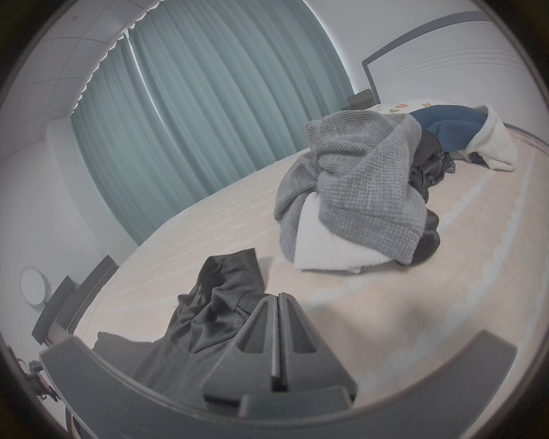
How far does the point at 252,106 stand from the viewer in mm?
1051

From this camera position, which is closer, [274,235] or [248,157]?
[274,235]

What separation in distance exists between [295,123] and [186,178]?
1.169m

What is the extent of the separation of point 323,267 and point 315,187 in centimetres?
10.6

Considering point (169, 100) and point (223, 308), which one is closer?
point (223, 308)

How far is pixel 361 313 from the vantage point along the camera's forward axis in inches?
3.69

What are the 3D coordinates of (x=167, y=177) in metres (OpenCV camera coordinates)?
(-1.134, -0.455, 1.335)

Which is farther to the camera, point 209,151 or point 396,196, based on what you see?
point 209,151

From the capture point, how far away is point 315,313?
112 millimetres

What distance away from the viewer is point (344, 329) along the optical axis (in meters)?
0.090

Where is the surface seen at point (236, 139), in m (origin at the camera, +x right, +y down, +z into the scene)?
(-0.335, -0.709, 1.189)

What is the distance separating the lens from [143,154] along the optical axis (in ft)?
3.923

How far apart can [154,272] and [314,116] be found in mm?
1486

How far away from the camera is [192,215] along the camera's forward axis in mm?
766

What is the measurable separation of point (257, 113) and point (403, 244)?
1374 mm

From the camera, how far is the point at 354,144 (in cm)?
12.1

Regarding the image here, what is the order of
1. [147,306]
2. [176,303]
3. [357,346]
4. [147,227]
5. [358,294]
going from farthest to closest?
[147,227] → [147,306] → [176,303] → [358,294] → [357,346]

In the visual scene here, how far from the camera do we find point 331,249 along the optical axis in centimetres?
11.8

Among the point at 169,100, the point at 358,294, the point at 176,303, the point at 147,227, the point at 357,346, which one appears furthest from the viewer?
the point at 147,227

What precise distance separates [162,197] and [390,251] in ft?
6.400

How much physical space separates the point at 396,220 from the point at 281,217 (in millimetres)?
180

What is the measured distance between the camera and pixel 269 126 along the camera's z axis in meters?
1.138

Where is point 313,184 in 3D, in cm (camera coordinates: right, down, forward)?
(5.1, -4.6, 18.5)
